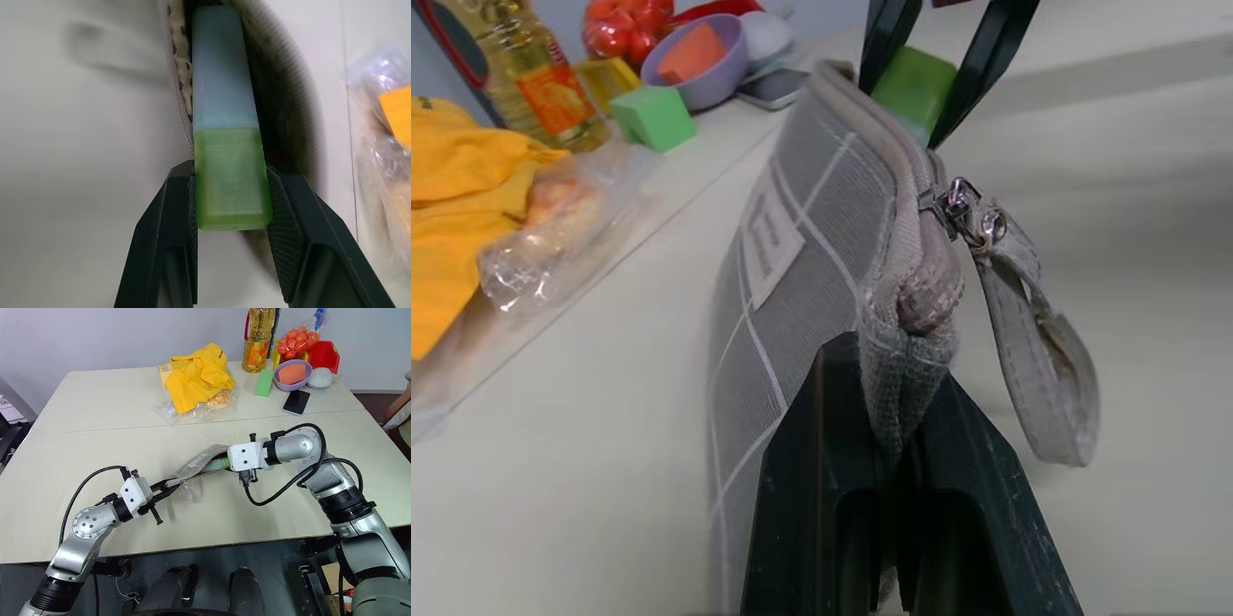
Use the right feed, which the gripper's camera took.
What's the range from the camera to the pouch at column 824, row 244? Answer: About 5.2 in.
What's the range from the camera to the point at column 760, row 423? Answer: About 5.7 in.
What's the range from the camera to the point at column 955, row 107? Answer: About 7.1 in.
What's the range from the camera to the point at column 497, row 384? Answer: About 10.5 in.
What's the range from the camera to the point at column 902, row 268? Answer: About 2.6 in.
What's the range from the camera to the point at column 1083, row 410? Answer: About 4.7 in.
